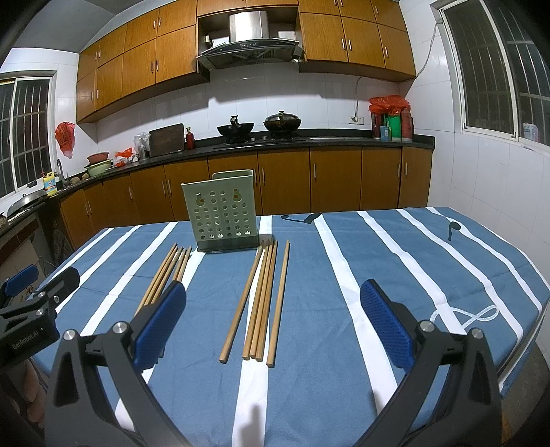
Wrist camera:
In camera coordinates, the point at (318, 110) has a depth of 186 centimeters.
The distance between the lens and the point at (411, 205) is 166 centimeters.
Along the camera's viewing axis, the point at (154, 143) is 189 centimeters out.
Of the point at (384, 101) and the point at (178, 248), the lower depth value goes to the point at (178, 248).
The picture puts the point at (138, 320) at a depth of 7 centimeters.
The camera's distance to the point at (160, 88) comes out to 155 centimeters.
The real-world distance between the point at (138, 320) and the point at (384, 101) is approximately 235 centimeters.
